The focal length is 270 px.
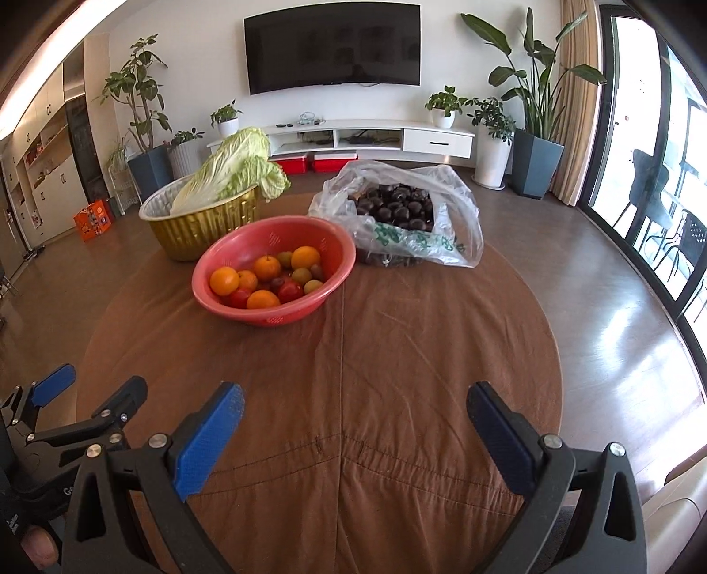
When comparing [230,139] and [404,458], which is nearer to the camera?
[404,458]

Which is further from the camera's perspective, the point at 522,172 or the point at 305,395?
the point at 522,172

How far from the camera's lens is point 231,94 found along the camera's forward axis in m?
1.555

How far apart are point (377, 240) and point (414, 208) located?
0.130 meters

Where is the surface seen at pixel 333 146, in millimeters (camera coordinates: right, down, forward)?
(-159, -1224, 1807)

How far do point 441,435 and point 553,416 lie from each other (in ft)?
0.414

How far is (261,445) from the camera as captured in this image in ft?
0.663

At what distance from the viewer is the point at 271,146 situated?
5.774ft

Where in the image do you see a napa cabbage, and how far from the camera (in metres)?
(229, 165), 0.343 metres

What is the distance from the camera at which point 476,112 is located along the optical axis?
1508 mm

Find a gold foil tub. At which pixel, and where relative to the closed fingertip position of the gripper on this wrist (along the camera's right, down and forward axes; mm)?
(203, 225), offset (-227, -159, 221)

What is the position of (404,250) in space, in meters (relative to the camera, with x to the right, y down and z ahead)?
(0.063, -0.071, 0.333)

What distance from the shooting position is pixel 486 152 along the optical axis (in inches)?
64.52

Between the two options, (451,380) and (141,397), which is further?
(451,380)

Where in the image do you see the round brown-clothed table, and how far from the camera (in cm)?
[397,353], 27.1 cm

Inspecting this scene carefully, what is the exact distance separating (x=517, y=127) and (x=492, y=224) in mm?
1054

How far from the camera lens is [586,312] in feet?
3.094

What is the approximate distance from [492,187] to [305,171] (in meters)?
1.524

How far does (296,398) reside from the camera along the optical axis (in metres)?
0.236

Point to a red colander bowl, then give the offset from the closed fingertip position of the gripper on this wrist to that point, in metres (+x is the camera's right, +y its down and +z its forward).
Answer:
(229, 240), offset (-0.171, -0.127, 0.206)

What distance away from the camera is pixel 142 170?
63.35 inches
